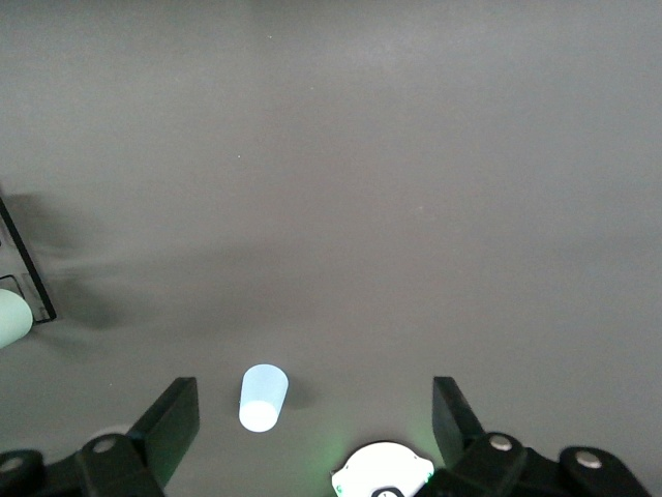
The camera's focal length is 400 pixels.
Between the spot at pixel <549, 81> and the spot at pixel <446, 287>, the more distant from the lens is the spot at pixel <446, 287>.
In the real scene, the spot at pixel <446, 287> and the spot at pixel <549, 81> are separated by three hundred twenty-six millimetres, point to point.
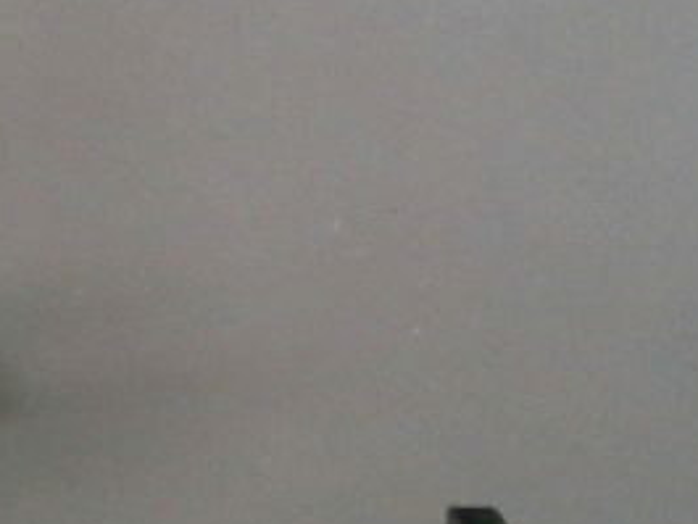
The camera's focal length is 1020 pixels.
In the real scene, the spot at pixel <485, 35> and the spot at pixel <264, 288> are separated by two hundred four millimetres, point to point.
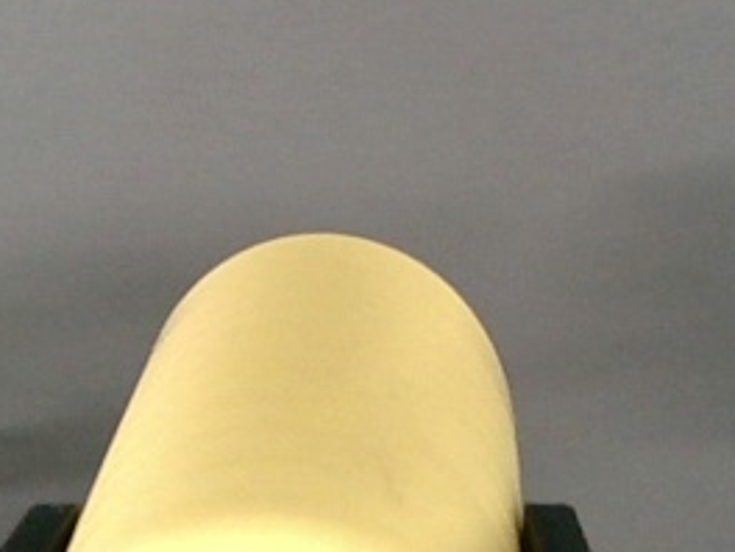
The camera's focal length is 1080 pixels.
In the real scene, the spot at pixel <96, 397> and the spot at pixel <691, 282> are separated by one hundred ninety-four millimetres, point to point.
